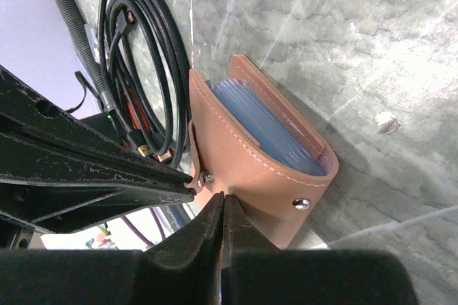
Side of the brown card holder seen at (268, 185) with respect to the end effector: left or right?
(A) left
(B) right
B
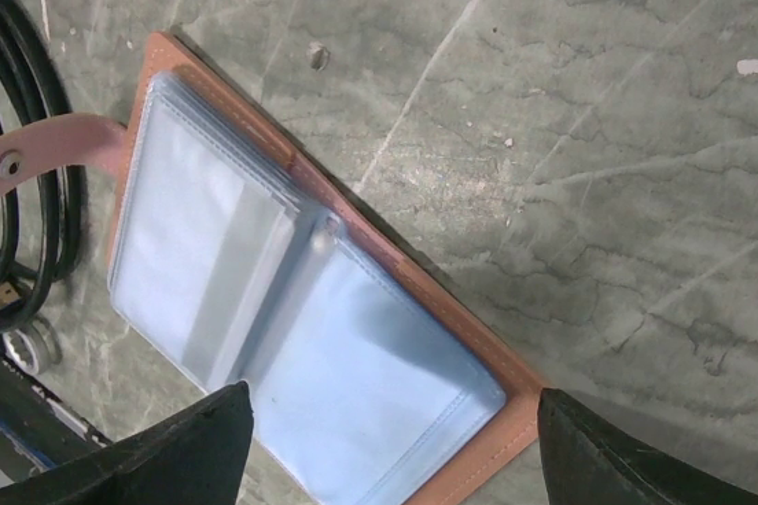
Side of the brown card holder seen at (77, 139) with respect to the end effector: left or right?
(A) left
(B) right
A
